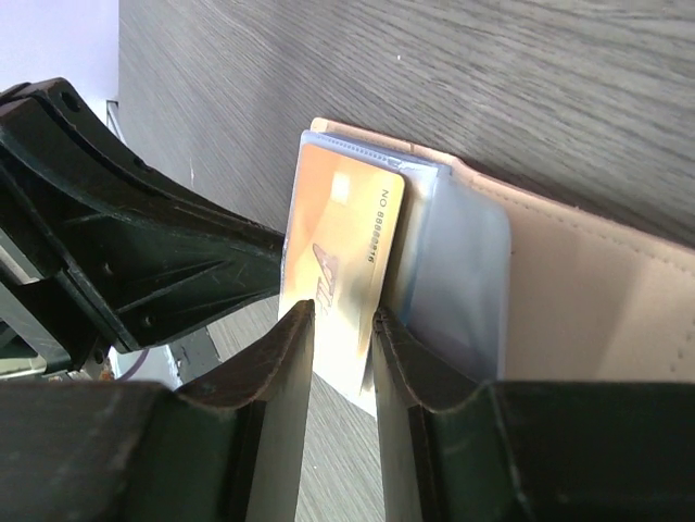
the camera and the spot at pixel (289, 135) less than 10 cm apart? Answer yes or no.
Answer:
no
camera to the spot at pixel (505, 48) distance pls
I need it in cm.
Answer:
It's about 11.2 cm away.
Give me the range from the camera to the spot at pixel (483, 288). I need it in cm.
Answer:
About 11.6 cm from the camera.
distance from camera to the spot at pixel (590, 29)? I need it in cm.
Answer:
I'd say 9.5 cm.
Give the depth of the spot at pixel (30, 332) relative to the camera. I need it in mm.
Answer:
I'd estimate 146 mm.
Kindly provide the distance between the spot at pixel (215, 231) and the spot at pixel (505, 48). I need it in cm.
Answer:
Roughly 11.7 cm.
